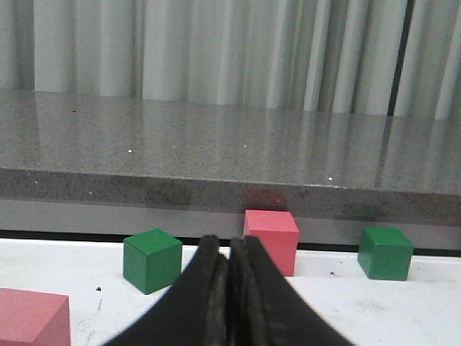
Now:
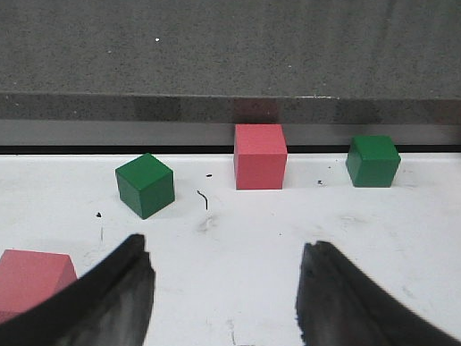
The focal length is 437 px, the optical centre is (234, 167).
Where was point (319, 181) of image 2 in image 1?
[331, 273]
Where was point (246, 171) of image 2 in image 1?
hidden
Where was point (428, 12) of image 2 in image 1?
[418, 146]
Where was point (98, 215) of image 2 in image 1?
[98, 289]
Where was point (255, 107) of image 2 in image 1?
[264, 195]
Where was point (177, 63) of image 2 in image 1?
[191, 161]
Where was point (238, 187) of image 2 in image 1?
hidden
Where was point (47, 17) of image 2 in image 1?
[75, 130]
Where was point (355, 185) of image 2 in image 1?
[369, 277]
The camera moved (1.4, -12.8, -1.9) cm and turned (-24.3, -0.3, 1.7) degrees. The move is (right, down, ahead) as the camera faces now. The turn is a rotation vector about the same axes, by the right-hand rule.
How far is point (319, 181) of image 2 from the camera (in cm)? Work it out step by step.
Match in image 1: (331, 273)
Lens distortion: small
Corrected for the turn = (331, 273) rotated by (24.3, 0.3, -1.7) degrees = (333, 82)
Shift in y = 82 - 181 = -99 px
Pixels from centre = 82 - 167 = -85 px
Depth = (focal length · move down - pixels from centre · move ahead) / shift = (437 · (-12.8) - (-85) · (-1.9)) / (-99) = (-5593.6 - 161.5) / (-99) = -5755.1 / (-99) = 58.1 cm
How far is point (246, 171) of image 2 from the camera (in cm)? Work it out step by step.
Match in image 1: hidden, so can't triangulate
Estimated depth ≈ 53.1 cm
